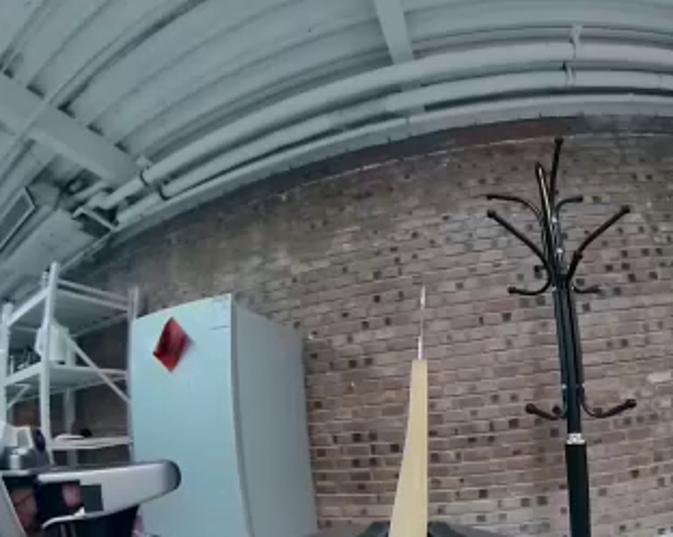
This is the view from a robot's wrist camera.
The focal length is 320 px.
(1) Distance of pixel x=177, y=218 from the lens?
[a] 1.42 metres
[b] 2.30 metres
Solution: b
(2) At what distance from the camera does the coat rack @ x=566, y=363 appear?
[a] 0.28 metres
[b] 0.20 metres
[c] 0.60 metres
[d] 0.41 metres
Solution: c
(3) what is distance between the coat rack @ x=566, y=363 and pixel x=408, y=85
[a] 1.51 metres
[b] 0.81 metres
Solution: a
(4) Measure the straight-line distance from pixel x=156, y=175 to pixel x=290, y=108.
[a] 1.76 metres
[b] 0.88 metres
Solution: b
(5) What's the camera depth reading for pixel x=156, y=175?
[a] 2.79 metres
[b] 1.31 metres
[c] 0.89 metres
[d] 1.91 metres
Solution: d
